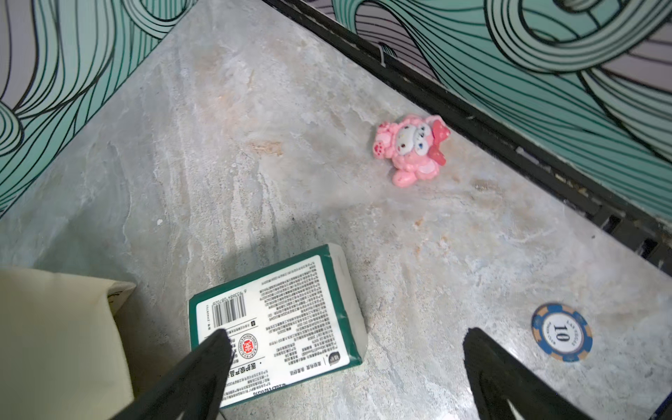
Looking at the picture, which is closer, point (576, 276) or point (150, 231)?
point (576, 276)

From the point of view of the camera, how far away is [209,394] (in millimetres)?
85

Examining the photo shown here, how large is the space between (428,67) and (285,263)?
268 millimetres

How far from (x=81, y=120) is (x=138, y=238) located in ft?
0.934

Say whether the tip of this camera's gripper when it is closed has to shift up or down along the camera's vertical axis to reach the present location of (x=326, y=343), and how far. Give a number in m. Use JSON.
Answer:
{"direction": "down", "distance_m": 0.050}

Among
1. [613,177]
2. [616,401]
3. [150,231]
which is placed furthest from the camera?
[150,231]

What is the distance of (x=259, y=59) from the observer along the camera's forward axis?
0.348 meters

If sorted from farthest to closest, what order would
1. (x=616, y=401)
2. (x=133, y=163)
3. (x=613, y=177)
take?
(x=133, y=163)
(x=613, y=177)
(x=616, y=401)

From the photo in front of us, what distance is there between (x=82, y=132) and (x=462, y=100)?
23.21 inches

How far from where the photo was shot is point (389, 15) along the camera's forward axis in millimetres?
282

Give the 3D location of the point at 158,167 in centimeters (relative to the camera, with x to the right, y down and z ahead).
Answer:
(-26.4, -5.4, 33.7)

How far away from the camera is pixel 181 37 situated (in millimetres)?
398

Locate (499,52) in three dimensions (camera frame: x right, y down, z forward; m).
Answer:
(0.150, -0.139, 0.226)

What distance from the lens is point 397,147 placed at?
9.32 inches

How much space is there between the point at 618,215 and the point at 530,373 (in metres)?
0.259

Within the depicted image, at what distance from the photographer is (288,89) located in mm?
324

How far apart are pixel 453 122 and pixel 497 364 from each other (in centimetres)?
26.2

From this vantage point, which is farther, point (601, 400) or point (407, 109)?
point (407, 109)

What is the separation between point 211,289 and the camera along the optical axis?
219 mm

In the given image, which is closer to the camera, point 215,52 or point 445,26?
point 445,26

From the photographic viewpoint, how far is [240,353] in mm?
200

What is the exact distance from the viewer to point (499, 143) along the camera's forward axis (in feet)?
0.864

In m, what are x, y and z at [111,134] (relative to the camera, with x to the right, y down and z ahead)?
(-0.369, -0.108, 0.376)

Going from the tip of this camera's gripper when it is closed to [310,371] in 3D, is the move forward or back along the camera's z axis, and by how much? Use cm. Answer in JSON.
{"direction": "forward", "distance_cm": 9.1}

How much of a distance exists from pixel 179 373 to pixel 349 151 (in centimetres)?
24.6

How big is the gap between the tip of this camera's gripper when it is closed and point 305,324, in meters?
0.111

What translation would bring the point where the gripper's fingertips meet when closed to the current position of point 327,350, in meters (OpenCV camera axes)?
(-0.013, 0.055, 0.091)
